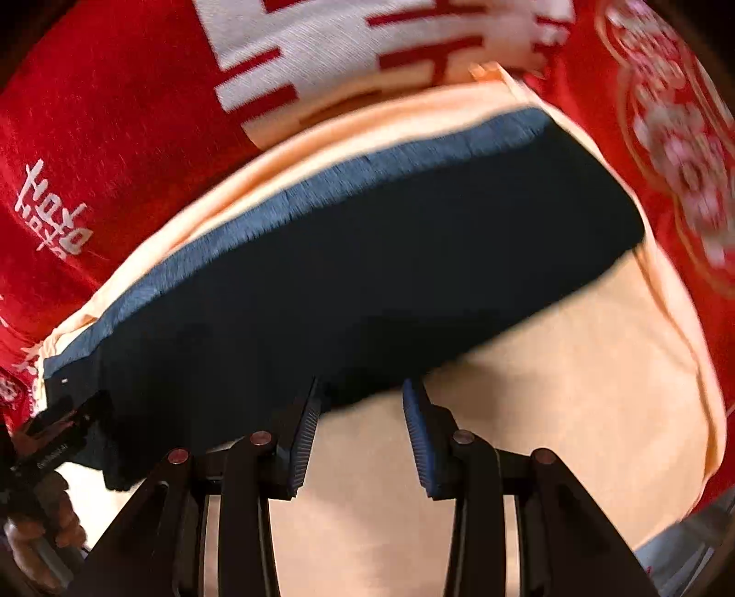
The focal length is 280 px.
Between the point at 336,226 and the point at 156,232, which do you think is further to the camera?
the point at 156,232

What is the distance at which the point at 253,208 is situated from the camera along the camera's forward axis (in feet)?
0.676

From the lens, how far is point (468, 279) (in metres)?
0.162

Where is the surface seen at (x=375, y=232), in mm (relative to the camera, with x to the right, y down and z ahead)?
(11, -51, 179)

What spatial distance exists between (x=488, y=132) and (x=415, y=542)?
29.9cm

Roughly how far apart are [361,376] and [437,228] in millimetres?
104

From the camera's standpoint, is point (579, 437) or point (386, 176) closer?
point (579, 437)

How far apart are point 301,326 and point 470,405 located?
0.114 meters

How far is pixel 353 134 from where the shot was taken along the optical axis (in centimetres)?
20.6

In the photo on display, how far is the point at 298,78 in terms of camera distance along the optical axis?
0.162 meters

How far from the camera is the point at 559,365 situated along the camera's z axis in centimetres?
14.0

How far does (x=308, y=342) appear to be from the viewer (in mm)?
175

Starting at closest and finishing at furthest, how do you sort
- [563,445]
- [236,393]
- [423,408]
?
[423,408]
[563,445]
[236,393]

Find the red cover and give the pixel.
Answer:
(115, 138)

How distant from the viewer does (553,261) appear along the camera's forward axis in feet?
0.497

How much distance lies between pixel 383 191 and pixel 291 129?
0.113 meters

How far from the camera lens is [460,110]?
0.188 meters

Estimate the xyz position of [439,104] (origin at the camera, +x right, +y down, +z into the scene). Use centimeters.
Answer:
(7.3, -18.6, 19.7)

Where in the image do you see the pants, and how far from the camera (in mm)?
(368, 257), 177 mm
